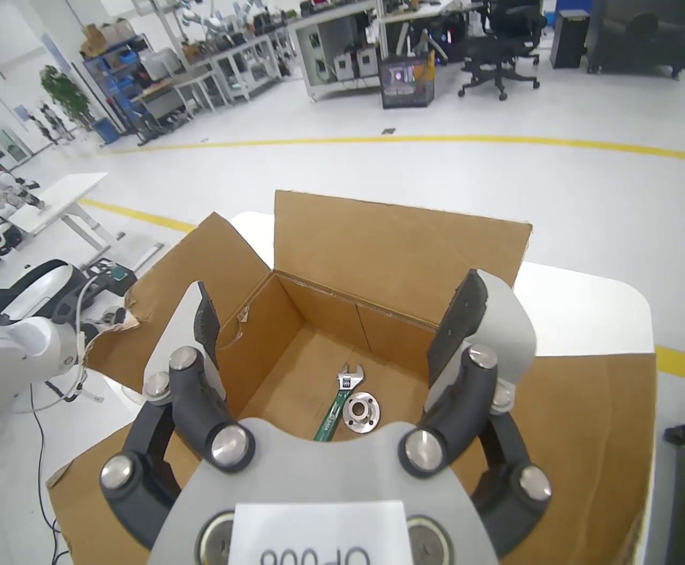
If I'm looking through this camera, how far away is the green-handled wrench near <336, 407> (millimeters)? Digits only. 391
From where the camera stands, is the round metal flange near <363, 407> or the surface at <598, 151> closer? round metal flange near <363, 407>
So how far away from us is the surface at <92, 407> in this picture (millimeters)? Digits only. 1214
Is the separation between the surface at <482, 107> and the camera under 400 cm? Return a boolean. True
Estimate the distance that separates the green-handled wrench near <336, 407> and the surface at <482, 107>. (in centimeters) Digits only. 271.0
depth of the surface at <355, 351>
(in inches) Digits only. 17.5
